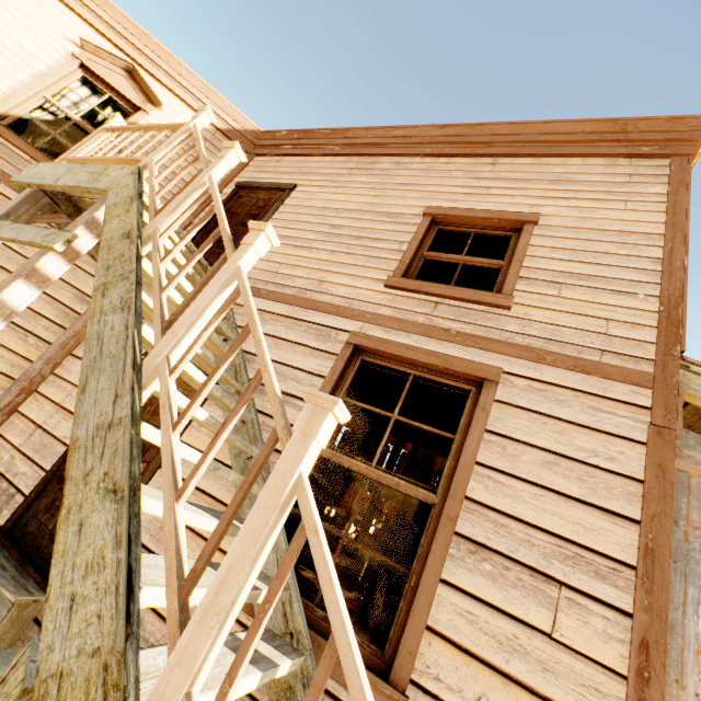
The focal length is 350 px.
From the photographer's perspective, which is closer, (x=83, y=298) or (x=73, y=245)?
(x=73, y=245)

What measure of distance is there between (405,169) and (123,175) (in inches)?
139

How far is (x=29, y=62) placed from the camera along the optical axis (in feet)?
17.0

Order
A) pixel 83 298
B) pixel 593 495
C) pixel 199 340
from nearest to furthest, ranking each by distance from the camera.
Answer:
pixel 199 340
pixel 593 495
pixel 83 298

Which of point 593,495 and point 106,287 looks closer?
point 106,287

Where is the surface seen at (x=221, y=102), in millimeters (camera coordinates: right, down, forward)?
(-2314, -4460, 6301)

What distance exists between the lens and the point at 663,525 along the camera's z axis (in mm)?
2121

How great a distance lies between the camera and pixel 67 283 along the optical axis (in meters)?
4.80

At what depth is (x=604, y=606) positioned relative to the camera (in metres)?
2.00

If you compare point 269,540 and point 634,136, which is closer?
point 269,540

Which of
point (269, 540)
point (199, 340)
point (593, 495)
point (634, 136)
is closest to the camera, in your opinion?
point (269, 540)

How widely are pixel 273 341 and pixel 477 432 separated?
2222 millimetres

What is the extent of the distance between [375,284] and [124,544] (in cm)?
320

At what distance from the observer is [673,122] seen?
3912 millimetres

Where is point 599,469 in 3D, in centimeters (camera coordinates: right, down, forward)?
(169, 81, 238)

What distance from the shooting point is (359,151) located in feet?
18.0

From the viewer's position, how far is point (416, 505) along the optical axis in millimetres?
2736

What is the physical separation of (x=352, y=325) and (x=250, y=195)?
346cm

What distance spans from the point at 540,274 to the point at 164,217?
3.33 m

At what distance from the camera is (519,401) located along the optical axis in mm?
2770

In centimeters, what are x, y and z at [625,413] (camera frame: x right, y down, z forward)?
(199, 46, 254)

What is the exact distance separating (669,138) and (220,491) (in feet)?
19.3

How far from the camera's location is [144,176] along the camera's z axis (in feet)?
10.8
